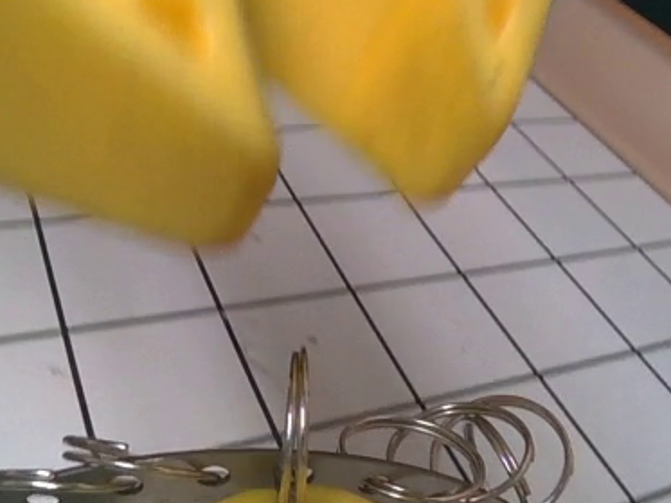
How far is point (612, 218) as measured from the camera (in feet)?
2.259

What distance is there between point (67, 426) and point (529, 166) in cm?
51.7

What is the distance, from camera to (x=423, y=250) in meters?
0.569

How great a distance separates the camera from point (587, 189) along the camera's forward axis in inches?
28.11

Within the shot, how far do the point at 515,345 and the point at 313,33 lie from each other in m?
0.459

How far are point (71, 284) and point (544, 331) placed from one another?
0.338 meters

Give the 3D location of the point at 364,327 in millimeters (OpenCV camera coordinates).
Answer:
(19, 52, 486)

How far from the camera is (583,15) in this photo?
857mm

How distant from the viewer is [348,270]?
20.66 inches

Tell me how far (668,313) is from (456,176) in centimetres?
58.3

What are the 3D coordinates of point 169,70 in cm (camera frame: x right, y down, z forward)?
(-1.2, -1.3, 5.1)

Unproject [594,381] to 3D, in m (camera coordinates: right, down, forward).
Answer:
(0.181, 0.092, 0.511)

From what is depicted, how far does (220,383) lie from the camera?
0.417m

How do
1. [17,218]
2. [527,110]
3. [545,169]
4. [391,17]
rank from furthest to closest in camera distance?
[527,110]
[545,169]
[17,218]
[391,17]

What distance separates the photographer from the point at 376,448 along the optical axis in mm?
416

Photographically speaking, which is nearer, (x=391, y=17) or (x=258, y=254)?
(x=391, y=17)

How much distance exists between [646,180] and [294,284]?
0.453 m

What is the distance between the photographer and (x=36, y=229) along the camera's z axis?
46.6cm

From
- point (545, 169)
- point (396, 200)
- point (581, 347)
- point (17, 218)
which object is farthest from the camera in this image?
point (545, 169)

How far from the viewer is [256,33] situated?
0.321ft

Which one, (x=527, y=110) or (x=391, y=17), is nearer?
(x=391, y=17)

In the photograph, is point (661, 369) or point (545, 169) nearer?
point (661, 369)

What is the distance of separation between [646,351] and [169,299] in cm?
35.9
